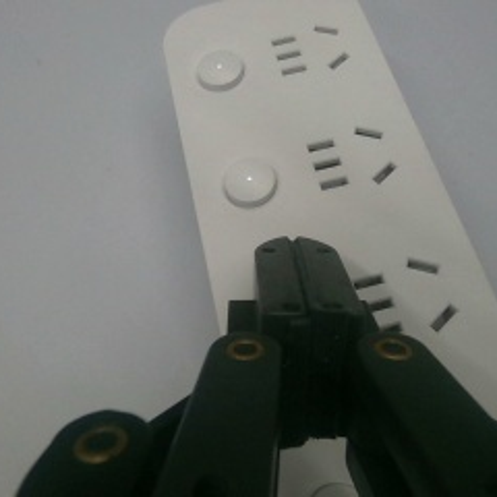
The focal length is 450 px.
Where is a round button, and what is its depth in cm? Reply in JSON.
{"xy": [220, 65], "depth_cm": 14.0}
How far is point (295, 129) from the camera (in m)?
0.130
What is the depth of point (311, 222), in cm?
11.8
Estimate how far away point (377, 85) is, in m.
0.133
